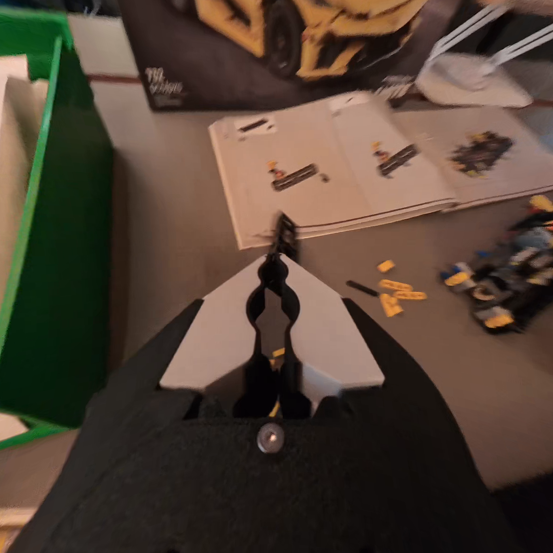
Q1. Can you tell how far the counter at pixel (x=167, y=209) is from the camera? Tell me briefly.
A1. About 24.3 centimetres.

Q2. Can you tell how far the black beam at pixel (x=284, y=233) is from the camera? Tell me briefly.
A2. About 22.8 centimetres.

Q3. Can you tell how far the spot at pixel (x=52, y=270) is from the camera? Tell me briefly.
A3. About 11.9 centimetres.

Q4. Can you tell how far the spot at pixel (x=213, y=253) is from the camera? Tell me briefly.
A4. About 22.8 centimetres.

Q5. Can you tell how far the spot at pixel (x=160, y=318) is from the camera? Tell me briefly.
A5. About 19.7 centimetres.

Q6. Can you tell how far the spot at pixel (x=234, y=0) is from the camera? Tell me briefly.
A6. About 23.0 centimetres.

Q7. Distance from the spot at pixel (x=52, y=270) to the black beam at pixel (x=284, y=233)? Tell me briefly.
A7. Close to 16.9 centimetres.

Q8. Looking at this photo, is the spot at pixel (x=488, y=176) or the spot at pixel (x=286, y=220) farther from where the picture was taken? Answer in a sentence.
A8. The spot at pixel (x=488, y=176) is more distant.

